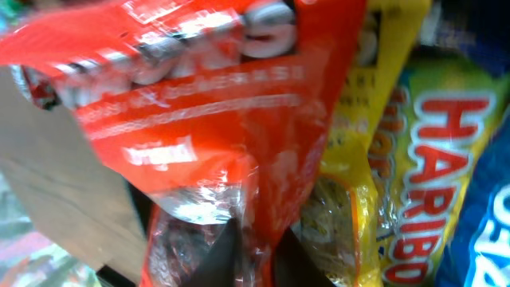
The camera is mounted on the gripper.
The gummy packet at pixel (x=447, y=104) is fixed in place; which horizontal direction should the yellow candy packet at pixel (x=339, y=214) be shifted to reach it?
Answer:
Right.
Would the fingertips go beyond being level with the gummy packet at pixel (x=447, y=104) if the gripper moved 35 mm the way it points? True or false?
Answer:
True.
For the gripper to move toward the gummy packet at pixel (x=447, y=104), is the correct image-space direction up or down?
Answer:
Up.
